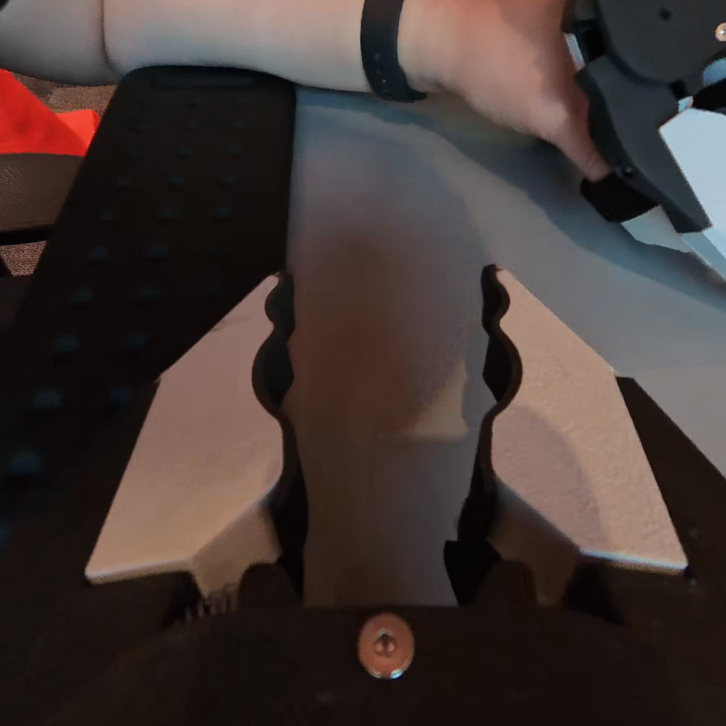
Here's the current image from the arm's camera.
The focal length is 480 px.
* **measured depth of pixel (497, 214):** 9.0 in
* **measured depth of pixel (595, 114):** 6.1 in
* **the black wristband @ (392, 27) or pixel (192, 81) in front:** the black wristband @ (392, 27)
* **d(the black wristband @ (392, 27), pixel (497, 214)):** 4.1 in
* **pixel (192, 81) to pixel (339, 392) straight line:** 7.9 in
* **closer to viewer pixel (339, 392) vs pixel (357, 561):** pixel (357, 561)
